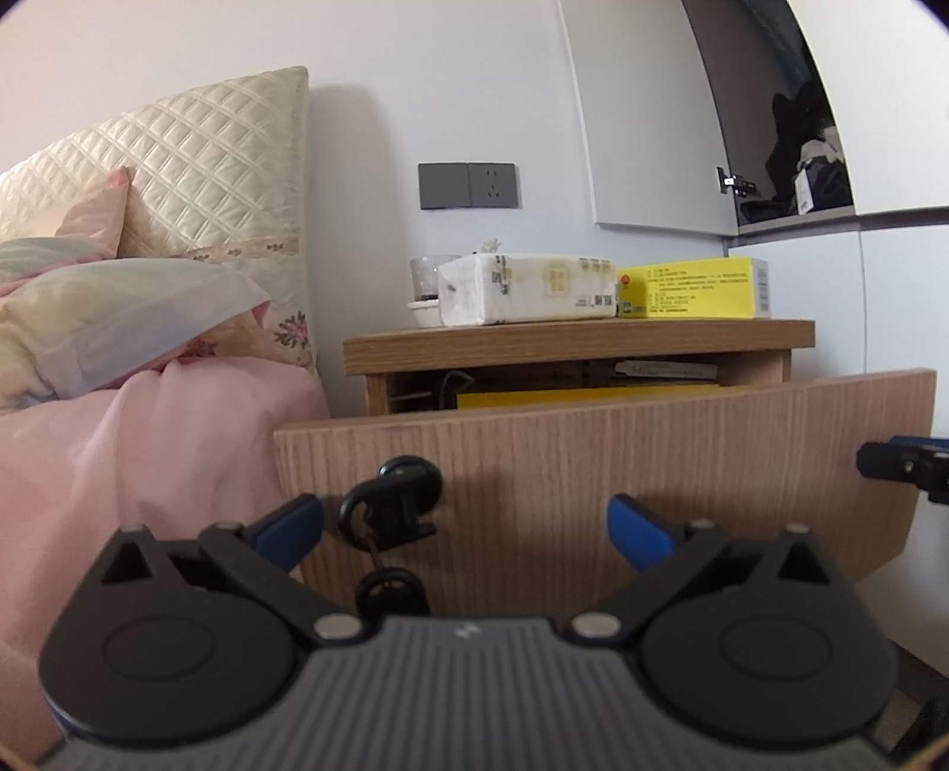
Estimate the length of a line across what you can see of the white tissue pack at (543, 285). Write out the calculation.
True span ≈ 15.9 cm
Endpoints: (438, 291), (615, 281)
Span in pixels = sqrt((615 - 438)^2 + (291 - 281)^2) = 177 px
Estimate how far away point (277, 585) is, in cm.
6.9
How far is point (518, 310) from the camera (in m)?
0.334
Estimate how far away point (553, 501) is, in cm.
15.6
